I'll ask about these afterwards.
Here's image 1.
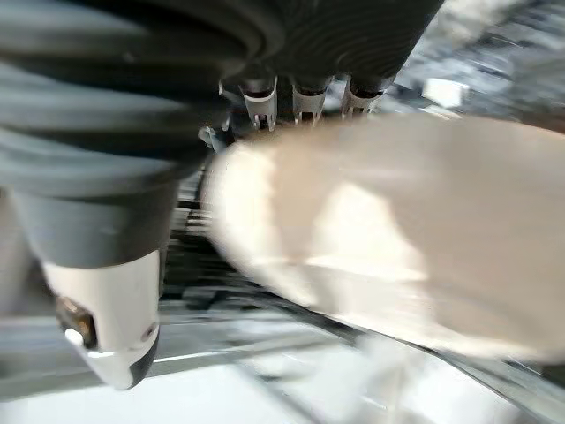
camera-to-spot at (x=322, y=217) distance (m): 0.12
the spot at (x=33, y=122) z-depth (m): 0.06
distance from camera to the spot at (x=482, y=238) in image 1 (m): 0.10
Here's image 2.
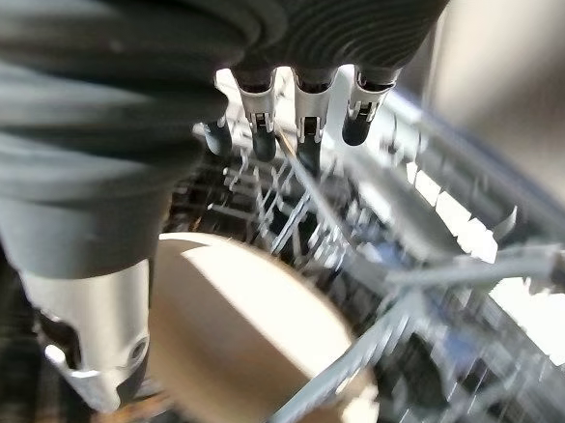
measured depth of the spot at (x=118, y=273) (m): 0.06
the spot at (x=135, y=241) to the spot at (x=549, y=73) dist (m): 0.31
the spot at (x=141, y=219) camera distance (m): 0.06
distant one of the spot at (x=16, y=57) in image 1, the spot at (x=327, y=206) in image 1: spot at (x=327, y=206) in image 1
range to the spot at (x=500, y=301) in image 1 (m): 0.12
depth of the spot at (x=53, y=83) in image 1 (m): 0.05
